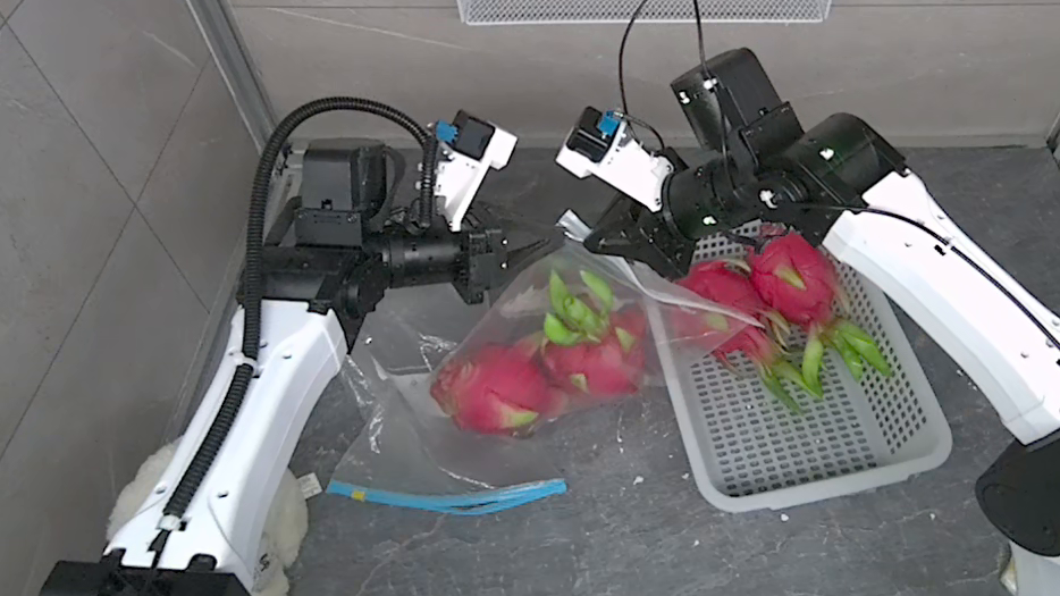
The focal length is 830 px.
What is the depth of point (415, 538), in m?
0.870
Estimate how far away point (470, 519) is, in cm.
87.4
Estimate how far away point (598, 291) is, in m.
0.804
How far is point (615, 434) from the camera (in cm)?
93.8
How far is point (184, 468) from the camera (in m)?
0.455
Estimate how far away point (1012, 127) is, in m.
1.252
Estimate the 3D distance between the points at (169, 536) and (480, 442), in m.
0.511
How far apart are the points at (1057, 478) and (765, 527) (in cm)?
44.5
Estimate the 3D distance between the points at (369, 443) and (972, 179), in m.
0.880
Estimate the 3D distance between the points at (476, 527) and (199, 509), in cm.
47.8
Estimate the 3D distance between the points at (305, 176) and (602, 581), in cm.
51.1
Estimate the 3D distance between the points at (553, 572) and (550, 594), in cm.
2.1
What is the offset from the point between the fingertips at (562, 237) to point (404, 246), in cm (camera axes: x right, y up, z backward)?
-11.7, -0.5, 8.7
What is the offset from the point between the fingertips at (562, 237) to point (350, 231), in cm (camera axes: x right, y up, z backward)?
-14.6, 0.9, 12.7
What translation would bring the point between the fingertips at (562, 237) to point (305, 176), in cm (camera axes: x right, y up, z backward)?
-17.6, 4.8, 13.4
